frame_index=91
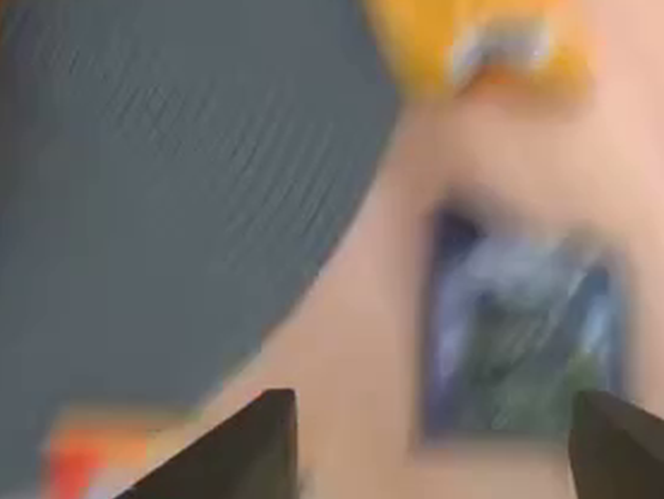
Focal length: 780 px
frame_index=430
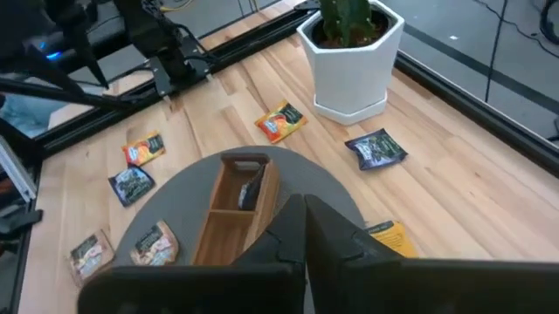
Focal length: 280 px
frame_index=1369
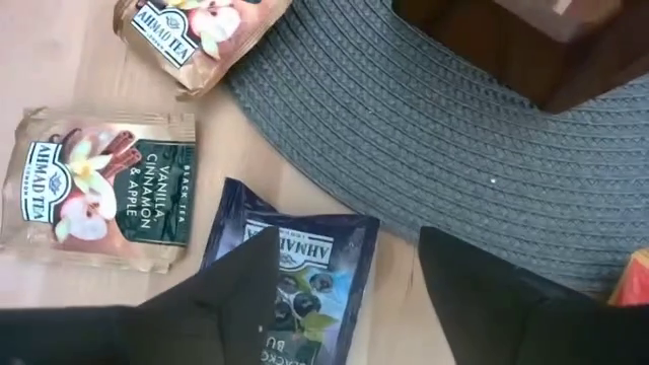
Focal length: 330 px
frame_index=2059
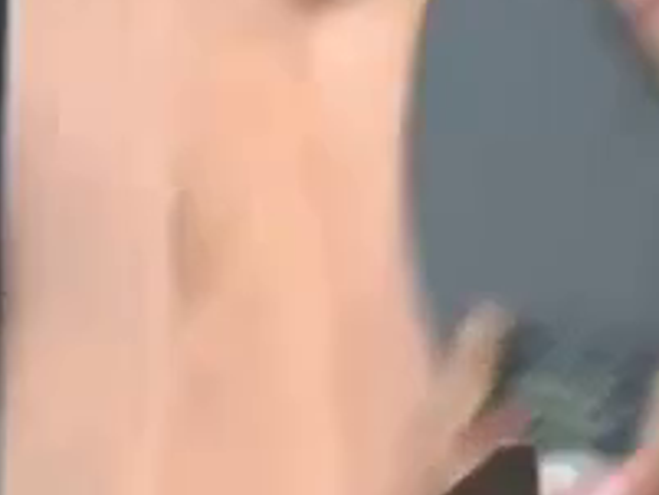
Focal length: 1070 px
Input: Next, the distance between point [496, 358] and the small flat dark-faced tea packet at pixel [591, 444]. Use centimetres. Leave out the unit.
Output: 3.6
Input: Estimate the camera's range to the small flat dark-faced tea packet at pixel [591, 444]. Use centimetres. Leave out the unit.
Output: 25.5
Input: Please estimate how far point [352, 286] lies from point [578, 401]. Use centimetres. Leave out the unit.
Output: 7.3
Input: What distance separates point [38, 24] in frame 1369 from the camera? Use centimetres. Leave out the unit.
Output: 14.8
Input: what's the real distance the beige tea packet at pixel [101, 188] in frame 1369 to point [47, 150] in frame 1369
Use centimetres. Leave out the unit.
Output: 2.8
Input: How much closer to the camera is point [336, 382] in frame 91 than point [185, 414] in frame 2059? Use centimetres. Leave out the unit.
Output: 7.3
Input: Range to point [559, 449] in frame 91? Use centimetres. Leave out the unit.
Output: 22.9
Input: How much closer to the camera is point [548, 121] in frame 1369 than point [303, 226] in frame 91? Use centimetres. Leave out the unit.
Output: 11.3
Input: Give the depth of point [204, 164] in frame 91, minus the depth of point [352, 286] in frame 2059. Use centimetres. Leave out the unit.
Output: -5.4
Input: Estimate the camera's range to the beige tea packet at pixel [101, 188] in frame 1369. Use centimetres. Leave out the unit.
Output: 13.6
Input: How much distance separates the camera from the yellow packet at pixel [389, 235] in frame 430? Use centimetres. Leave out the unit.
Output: 33.8
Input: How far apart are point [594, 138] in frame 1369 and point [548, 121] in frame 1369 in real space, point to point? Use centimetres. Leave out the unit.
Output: 1.8
